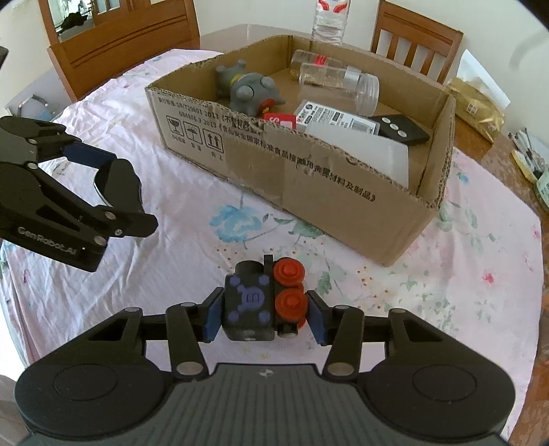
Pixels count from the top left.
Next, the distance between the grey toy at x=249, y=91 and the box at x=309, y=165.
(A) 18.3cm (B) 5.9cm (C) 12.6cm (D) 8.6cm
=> (C)
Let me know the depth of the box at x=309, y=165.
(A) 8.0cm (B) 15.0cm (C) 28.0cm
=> (B)
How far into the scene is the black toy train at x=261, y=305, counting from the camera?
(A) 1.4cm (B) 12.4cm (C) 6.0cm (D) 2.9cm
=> (B)
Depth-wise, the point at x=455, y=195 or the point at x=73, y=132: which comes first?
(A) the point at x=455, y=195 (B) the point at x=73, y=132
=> (A)
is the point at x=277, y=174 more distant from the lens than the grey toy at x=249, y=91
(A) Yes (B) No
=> (B)
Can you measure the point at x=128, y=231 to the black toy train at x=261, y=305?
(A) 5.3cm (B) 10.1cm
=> (B)
